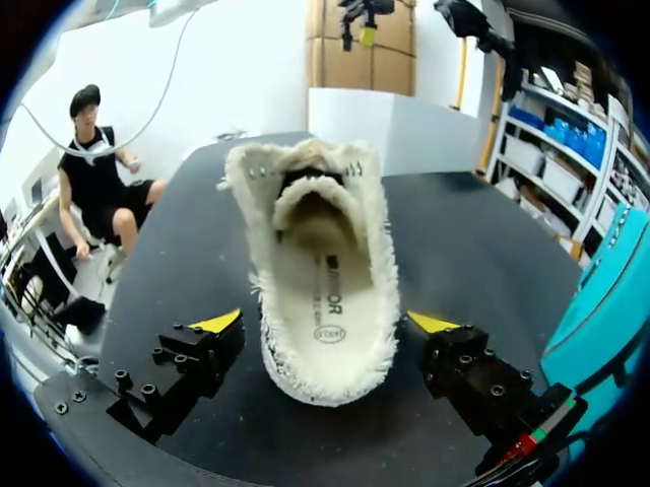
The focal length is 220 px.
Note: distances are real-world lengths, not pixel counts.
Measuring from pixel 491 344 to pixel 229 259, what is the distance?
9.42 inches

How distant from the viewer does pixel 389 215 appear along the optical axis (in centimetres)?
24.9

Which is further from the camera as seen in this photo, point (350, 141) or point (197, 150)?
point (197, 150)

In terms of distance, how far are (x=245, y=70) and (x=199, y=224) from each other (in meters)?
1.354

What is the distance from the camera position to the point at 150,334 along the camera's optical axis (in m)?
0.115

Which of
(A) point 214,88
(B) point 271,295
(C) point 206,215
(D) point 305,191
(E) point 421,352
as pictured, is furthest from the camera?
(A) point 214,88

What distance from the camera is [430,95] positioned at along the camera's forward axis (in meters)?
1.323

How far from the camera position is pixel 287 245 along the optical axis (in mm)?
138

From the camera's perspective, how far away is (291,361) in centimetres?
8.4

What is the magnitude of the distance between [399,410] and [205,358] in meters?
0.109

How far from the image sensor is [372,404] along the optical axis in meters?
0.096

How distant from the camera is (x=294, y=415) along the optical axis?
0.297 ft

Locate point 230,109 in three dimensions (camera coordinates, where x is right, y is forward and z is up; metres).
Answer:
(-0.617, 1.122, 0.855)

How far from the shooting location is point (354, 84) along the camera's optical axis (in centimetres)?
112.6

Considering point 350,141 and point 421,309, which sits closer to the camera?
point 421,309

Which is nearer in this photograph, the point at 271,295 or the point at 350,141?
the point at 271,295

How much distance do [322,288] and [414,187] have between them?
26.9 cm

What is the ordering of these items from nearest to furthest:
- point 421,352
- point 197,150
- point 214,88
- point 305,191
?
point 421,352
point 305,191
point 197,150
point 214,88

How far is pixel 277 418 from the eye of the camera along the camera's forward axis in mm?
88

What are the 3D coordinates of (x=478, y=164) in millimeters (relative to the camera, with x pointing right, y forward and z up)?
(1508, 1611, 731)

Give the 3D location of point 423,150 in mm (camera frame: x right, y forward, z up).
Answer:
(178, 337, 161)

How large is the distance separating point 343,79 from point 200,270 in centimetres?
141.6

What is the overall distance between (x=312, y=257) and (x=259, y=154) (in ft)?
0.249
